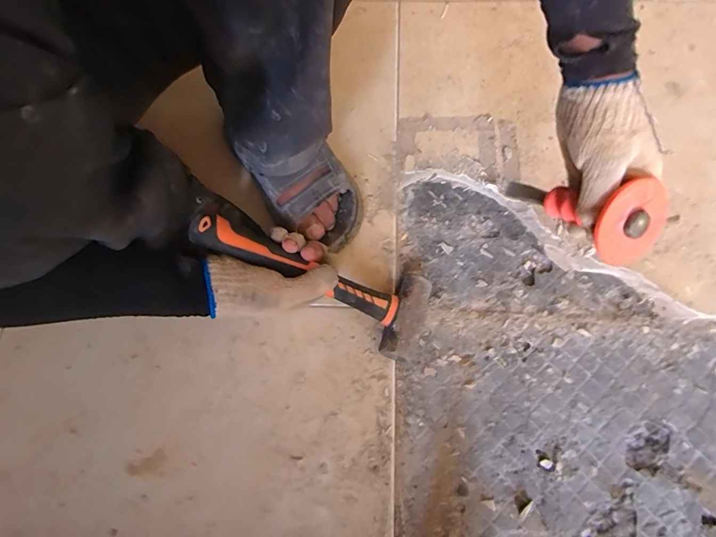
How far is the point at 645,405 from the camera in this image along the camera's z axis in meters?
0.476

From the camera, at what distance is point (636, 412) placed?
0.475 meters

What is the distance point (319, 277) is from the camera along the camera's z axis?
42.2 cm

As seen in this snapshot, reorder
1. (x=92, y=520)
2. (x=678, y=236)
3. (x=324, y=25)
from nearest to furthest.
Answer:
(x=324, y=25), (x=92, y=520), (x=678, y=236)

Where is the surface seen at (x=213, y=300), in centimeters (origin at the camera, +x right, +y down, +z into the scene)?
(-14.7, 3.2, 40.2)

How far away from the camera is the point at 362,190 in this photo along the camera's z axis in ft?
1.786

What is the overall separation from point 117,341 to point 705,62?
3.014 feet

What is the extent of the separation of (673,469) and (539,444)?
0.506 ft

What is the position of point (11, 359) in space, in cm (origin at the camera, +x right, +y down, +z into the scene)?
(-43.1, 11.4, 49.3)

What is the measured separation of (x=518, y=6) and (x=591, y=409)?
0.605 metres

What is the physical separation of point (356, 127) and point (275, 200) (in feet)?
0.587

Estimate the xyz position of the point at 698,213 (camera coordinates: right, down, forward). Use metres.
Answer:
(0.455, -0.073, 0.528)

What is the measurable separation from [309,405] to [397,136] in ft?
1.255

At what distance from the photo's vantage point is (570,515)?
44.7 centimetres

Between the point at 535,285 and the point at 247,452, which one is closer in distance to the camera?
the point at 247,452

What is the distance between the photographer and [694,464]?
457 mm

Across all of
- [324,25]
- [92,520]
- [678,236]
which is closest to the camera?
[324,25]

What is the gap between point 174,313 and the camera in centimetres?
40.5

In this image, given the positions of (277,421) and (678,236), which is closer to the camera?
(277,421)

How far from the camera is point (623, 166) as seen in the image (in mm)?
330

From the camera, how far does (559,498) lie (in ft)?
1.473

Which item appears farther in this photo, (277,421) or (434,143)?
(434,143)

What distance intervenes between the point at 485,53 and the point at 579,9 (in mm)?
334
